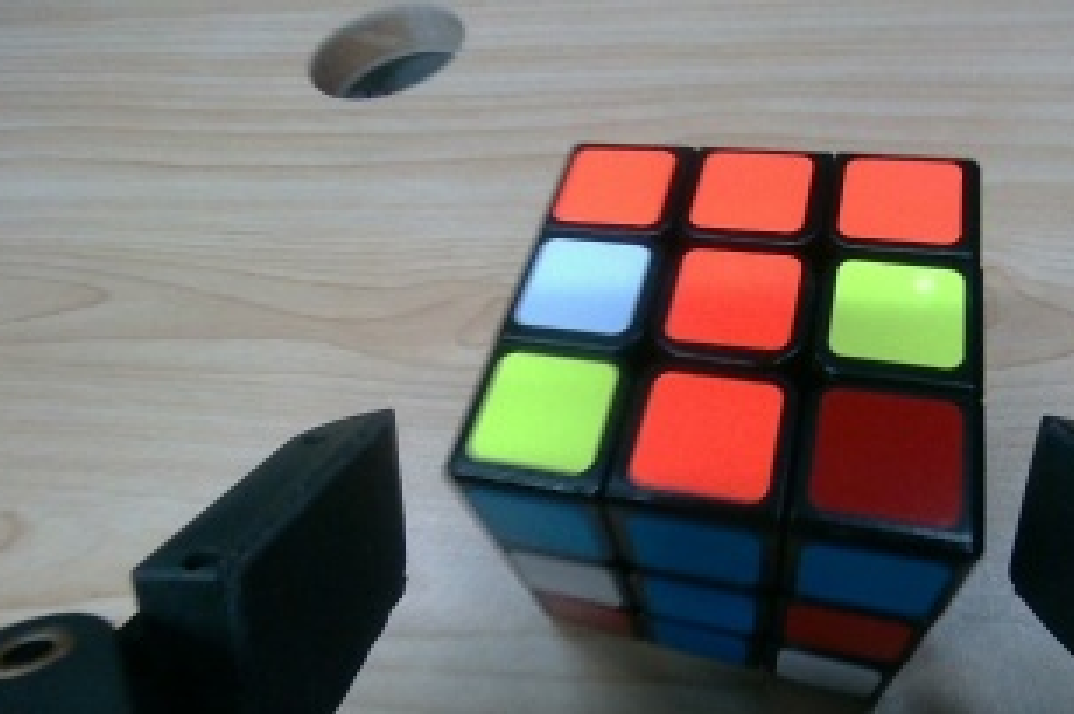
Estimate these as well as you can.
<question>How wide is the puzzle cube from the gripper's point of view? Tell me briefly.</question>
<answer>Approximately 0.053 m.</answer>
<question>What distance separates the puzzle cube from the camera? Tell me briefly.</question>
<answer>Its depth is about 0.086 m.</answer>
